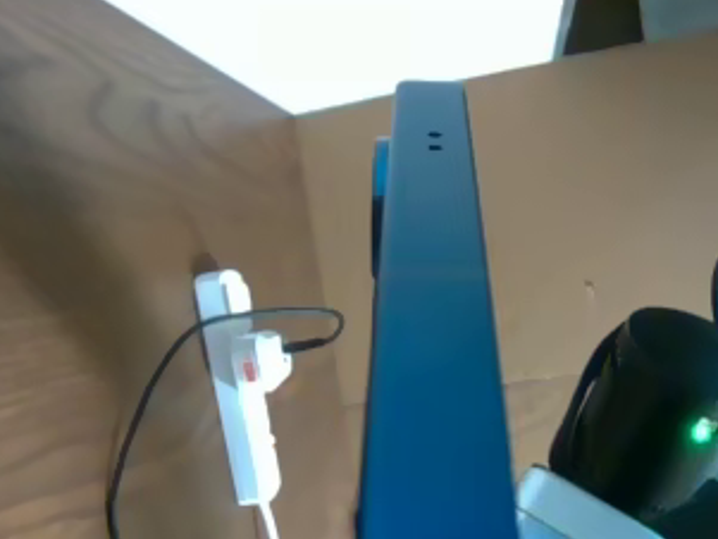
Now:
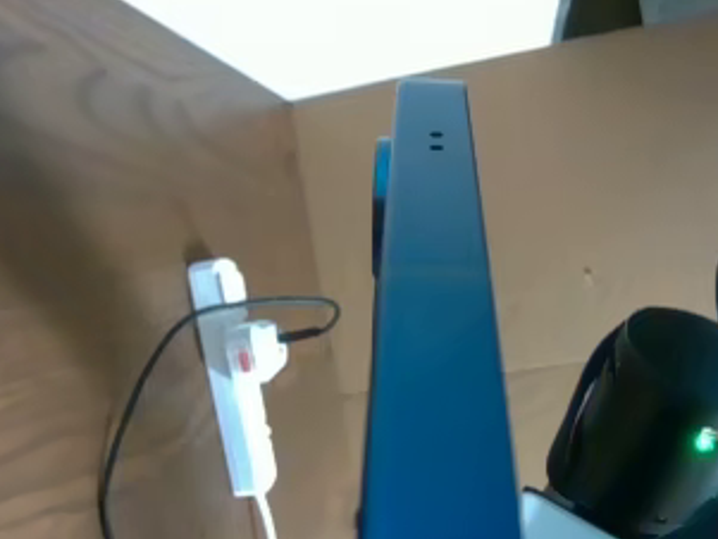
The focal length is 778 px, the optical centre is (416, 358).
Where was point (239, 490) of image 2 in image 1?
[244, 498]
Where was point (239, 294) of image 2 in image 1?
[245, 305]
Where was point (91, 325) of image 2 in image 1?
[101, 334]
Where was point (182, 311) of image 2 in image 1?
[189, 321]
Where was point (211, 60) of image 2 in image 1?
[217, 75]
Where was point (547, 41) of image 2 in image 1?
[548, 57]
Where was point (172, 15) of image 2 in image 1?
[181, 31]
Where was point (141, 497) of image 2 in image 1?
[148, 504]
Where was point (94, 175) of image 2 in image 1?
[104, 187]
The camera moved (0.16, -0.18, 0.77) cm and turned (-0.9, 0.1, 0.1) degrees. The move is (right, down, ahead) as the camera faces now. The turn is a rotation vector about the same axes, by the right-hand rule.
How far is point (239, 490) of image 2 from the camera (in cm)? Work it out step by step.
Same point in image 1: (244, 498)
Lens distortion: small
Corrected for the turn = (244, 498) rotated by (0.9, -0.1, -0.1) degrees = (243, 486)
Parallax in x = 243 - 239 = 4 px, too small to triangulate
Depth by eye: about 67.4 cm
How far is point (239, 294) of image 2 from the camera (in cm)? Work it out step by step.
Same point in image 1: (245, 305)
Lens distortion: small
Corrected for the turn = (245, 305) rotated by (0.9, -0.1, -0.1) degrees = (243, 293)
Parallax in x = 243 - 239 = 4 px, too small to triangulate
Depth by eye: about 67.8 cm
